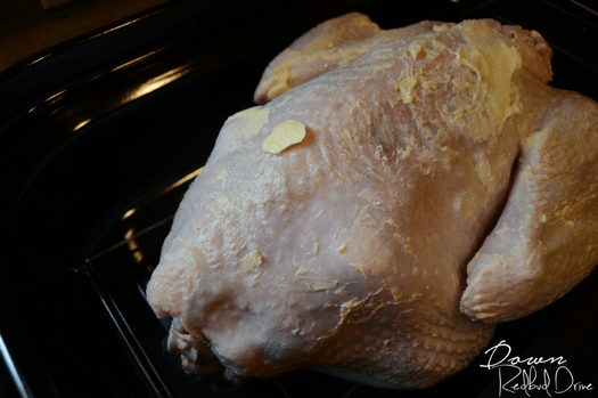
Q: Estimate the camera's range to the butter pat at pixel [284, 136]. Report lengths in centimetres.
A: About 44.6 cm.
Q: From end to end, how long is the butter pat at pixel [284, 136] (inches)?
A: About 1.3 in.
